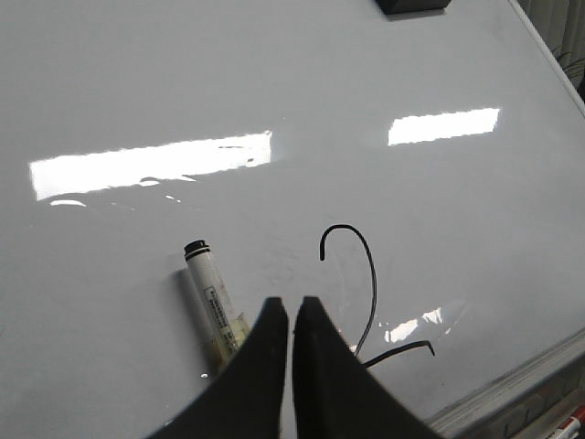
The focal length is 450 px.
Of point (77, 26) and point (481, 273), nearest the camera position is point (77, 26).
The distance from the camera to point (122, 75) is 31.1 cm.
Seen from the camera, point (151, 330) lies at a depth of 25.0 cm.
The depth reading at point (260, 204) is 31.7 cm.
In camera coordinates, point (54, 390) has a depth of 22.1 cm.
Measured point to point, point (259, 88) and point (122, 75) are 10.4 cm apart.
